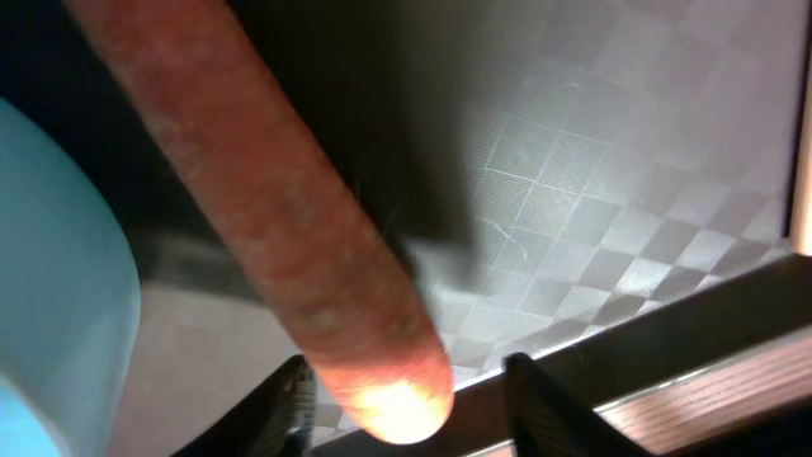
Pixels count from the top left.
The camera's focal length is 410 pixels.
Input: Left or right: which way does the carrot travel to reach the light-blue cup in this shot?
Output: Left
Input: To get to the light-blue cup, what vertical direction in the photo does the carrot need to move in?
Output: Down
